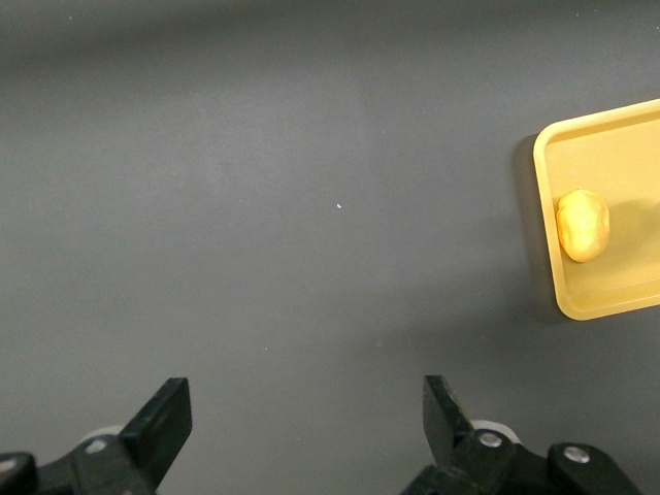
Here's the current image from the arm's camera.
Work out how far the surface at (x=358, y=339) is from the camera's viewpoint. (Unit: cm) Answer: About 56.1 cm.
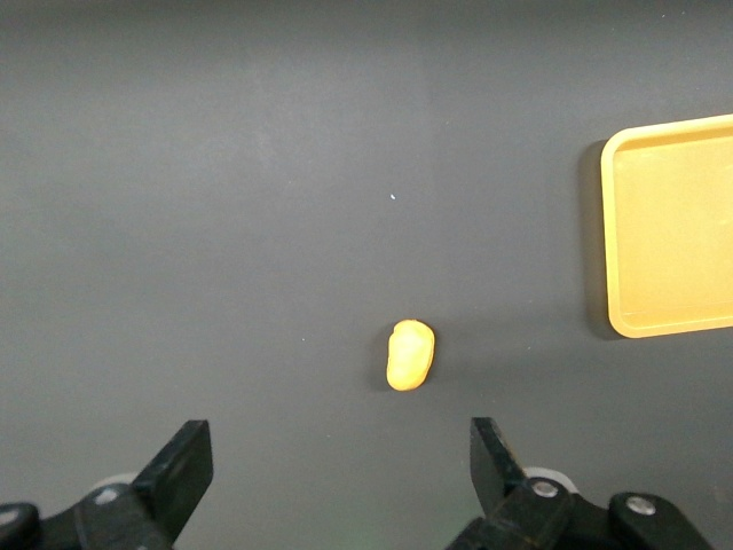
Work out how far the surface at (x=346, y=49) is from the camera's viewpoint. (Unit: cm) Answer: About 54.8 cm.
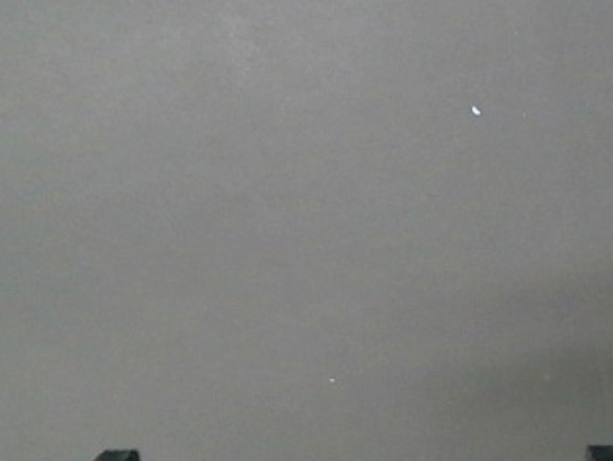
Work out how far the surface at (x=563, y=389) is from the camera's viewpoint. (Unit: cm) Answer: About 54.0 cm.
